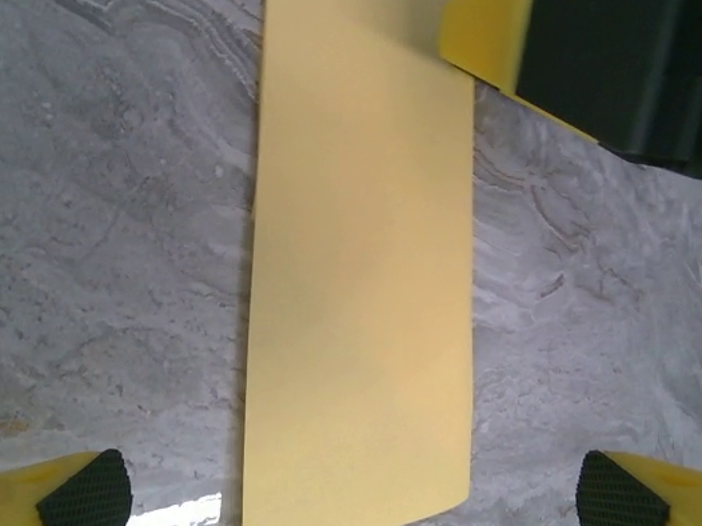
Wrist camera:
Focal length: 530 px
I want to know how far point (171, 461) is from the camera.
0.128 metres
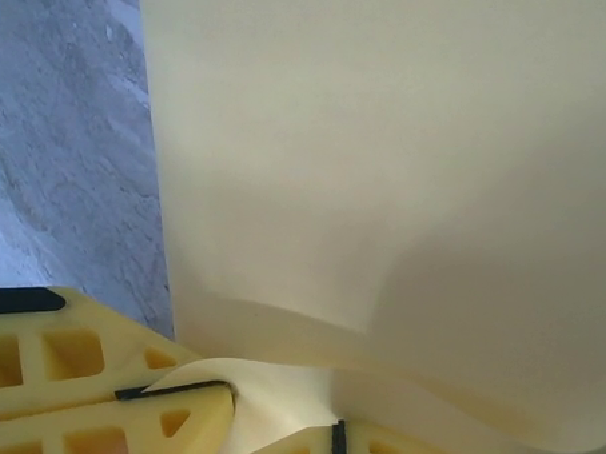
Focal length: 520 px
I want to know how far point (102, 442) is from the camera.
0.093 metres
